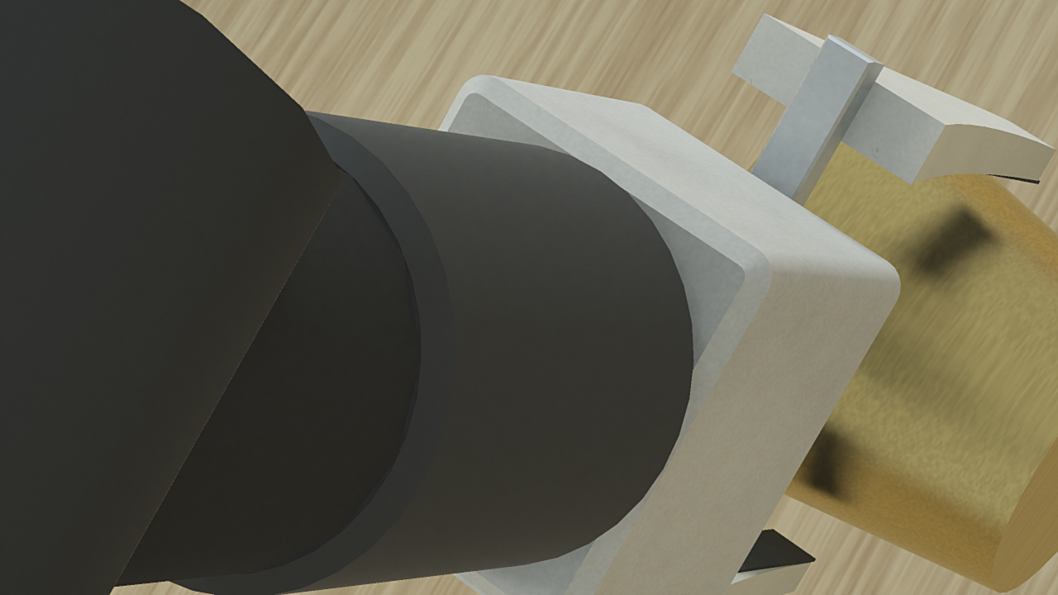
Tell me how far it is between point 388,372 and point 135,119. (in mm) Just the number. -> 74
need distance point 848,2 to point 715,559
(in mm) Just the number. -> 453
What's the distance to point 302,337 from the camera position? (in mm) Just the number. -> 343
how far apart point 302,337 and point 346,188
(in mm) Just the number. -> 31
